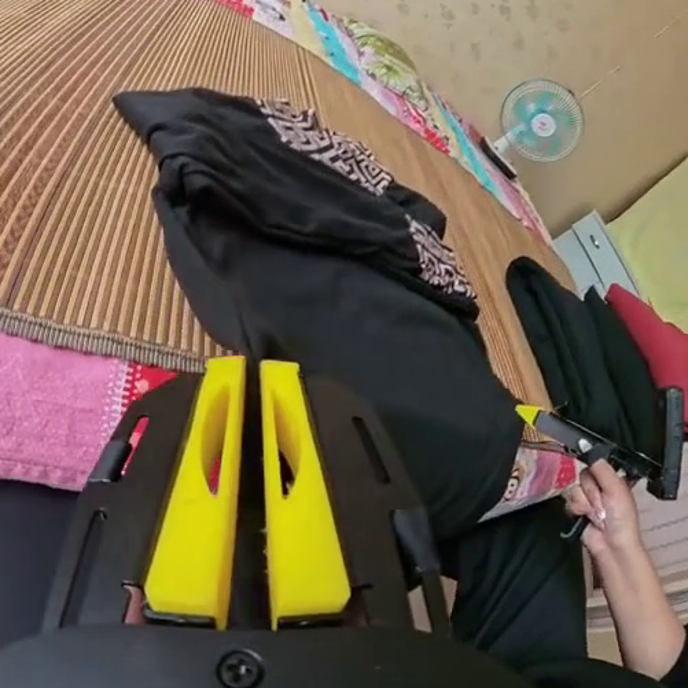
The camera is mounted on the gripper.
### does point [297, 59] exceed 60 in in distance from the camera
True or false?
false

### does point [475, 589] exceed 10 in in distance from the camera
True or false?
true

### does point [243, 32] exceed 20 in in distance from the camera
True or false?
true

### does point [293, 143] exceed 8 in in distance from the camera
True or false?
true

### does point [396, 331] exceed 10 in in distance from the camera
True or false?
true

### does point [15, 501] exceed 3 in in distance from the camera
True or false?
true

